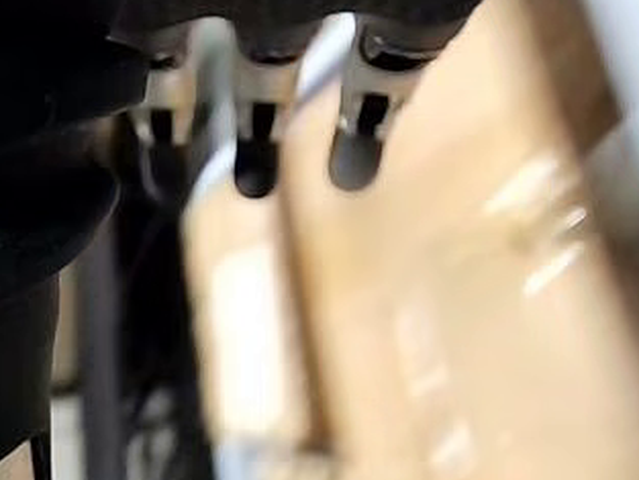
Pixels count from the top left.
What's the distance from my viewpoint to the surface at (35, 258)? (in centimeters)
Roughly 6.1 cm

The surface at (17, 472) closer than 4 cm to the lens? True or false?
False

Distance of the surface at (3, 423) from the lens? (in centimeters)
Roughly 7.0 cm

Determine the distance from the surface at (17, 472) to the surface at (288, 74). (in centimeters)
Roughly 11.2 cm

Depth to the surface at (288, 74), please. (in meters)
Roughly 0.156 m

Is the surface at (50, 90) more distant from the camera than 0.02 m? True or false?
True

